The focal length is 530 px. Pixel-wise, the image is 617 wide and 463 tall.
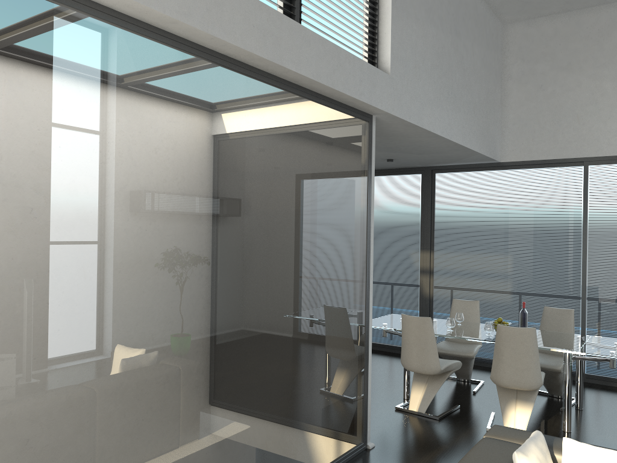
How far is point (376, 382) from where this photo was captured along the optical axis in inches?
246

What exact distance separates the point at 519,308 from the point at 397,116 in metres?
3.70

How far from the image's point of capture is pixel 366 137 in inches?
168

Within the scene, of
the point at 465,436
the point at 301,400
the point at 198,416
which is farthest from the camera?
the point at 465,436

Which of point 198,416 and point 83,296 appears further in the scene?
point 198,416

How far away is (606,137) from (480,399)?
3.41 metres

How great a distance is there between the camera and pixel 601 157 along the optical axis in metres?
6.35

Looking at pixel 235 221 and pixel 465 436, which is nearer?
pixel 235 221

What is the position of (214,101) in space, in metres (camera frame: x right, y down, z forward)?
(-0.50, -0.69, 2.85)

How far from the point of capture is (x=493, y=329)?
5.33 meters

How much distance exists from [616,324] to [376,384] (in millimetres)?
2898

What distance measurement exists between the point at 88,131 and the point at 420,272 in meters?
6.01

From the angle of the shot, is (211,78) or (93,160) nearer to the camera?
(93,160)

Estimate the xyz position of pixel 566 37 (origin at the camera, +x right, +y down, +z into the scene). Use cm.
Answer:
(317, -239, 657)

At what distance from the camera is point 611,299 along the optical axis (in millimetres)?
6266

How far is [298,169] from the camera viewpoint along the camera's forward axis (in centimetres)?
350

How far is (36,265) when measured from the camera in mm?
2064

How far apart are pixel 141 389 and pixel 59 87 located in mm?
1371

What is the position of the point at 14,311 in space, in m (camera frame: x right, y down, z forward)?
(-1.10, 0.30, 2.00)

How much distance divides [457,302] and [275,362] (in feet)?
12.2

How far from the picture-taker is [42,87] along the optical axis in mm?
2074

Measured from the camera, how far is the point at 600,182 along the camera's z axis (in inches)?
250

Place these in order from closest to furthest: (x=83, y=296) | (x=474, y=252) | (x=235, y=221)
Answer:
(x=83, y=296), (x=235, y=221), (x=474, y=252)
